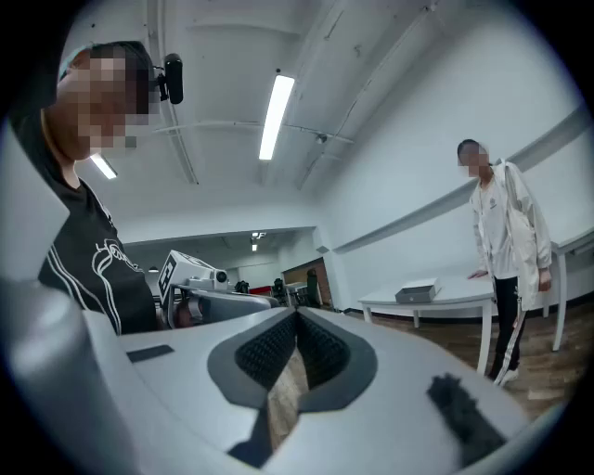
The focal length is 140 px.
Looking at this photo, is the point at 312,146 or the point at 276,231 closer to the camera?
the point at 312,146

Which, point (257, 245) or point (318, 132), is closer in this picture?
point (318, 132)

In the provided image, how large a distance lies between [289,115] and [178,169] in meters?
2.378

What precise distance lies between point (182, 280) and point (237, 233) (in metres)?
2.743

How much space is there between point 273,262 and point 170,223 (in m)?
4.073

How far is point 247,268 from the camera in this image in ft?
17.532

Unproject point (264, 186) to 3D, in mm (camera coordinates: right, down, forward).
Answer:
(-769, -1161, 3091)

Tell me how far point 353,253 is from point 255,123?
283.7cm

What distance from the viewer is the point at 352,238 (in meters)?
2.474

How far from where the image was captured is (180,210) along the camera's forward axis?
2307 mm

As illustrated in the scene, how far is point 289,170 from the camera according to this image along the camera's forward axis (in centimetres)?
290.8

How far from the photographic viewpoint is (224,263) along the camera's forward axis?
5.067m

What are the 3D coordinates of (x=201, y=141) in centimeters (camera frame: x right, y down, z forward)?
(-160.7, -158.1, 180.1)

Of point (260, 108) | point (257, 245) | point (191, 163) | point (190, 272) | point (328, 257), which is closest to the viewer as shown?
point (190, 272)

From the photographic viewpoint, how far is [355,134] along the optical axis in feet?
6.667

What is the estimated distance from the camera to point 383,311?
7.042 feet

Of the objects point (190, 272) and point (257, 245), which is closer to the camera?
point (190, 272)

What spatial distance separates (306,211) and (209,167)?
2307 millimetres

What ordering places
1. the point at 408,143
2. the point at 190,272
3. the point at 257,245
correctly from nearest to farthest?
the point at 190,272 < the point at 408,143 < the point at 257,245

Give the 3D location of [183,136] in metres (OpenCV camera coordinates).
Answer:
(-1.830, -1.584, 1.572)

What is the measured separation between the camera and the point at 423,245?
1432 millimetres

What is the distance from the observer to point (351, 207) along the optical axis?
240.5 centimetres

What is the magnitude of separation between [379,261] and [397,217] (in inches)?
32.40
